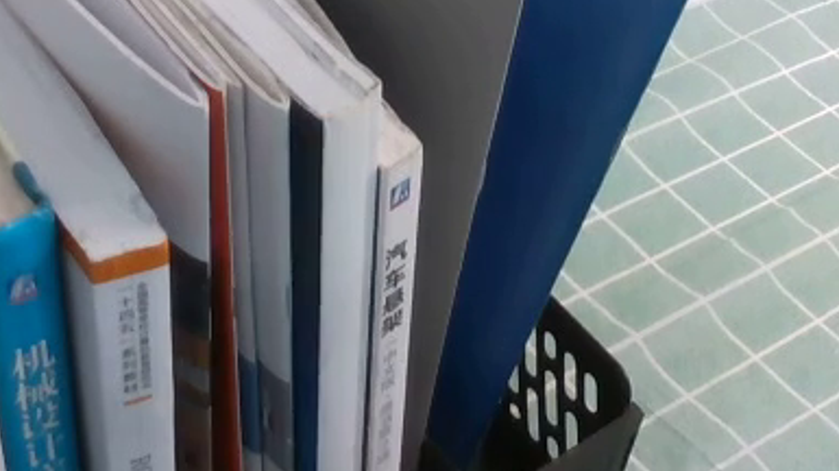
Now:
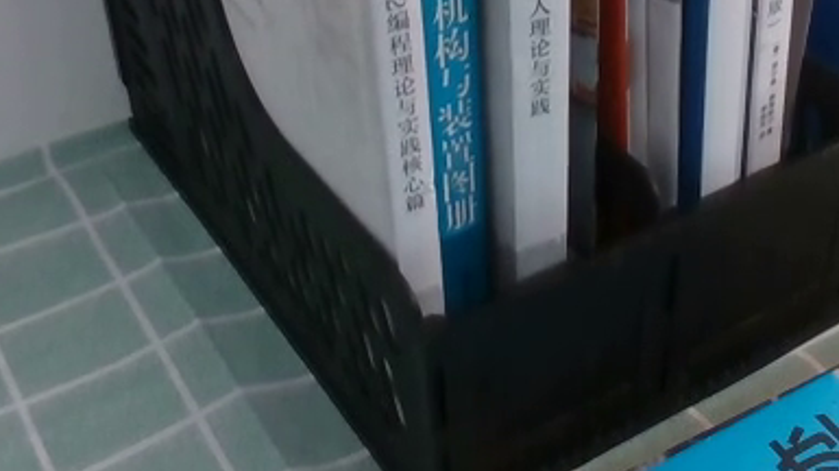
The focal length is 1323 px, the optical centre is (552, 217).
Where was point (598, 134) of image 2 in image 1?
out of view
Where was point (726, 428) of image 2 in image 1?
out of view
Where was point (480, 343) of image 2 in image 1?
out of view
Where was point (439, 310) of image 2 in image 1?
out of view
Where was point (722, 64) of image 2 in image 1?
out of view
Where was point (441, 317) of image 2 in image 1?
out of view
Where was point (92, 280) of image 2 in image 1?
out of view
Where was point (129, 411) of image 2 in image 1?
out of view
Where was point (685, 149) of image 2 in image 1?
out of view
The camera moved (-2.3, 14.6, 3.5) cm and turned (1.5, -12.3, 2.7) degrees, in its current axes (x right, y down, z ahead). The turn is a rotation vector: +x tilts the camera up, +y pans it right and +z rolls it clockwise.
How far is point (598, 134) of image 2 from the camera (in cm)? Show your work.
Same point in image 1: out of view, so can't triangulate
Depth ≈ 39.5 cm
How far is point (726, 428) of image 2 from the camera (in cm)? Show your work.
Same point in image 1: out of view, so can't triangulate
Depth ≈ 42.3 cm
